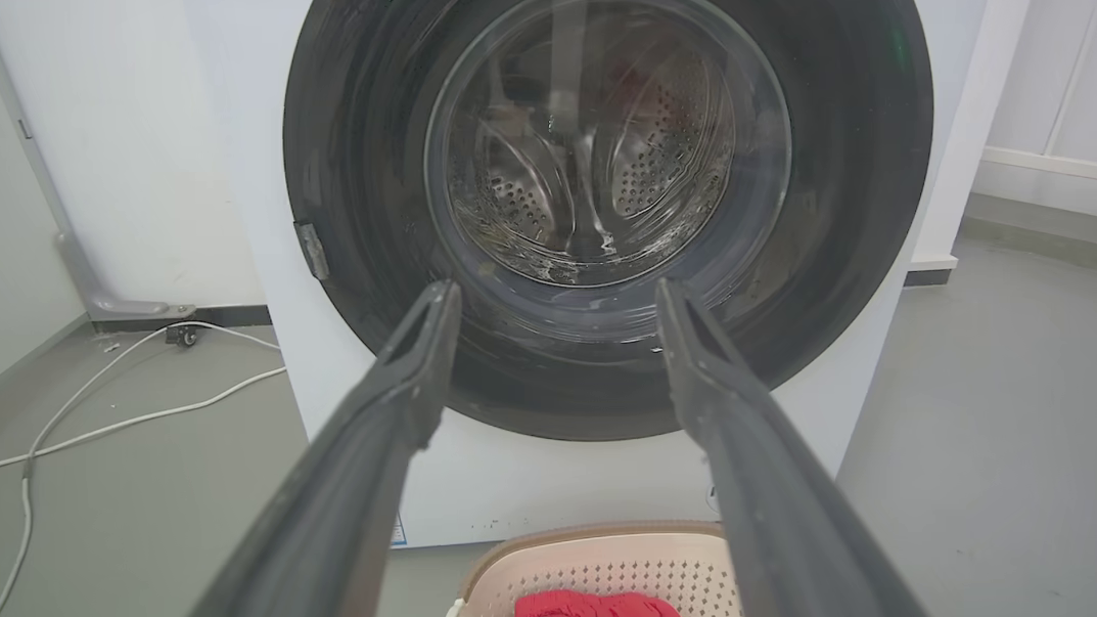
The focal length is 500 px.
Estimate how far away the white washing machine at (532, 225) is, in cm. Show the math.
True span ≈ 54.4 cm
Endpoints: (247, 229), (912, 221)
Span in pixels = √((912 - 247)² + (229 - 221)²) = 665 px
Depth = focal length × true span / span in pixels = 500 × 54.4 / 665 = 40.9 cm
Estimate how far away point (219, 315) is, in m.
1.10
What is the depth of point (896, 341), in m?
1.02
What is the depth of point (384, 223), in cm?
40.4
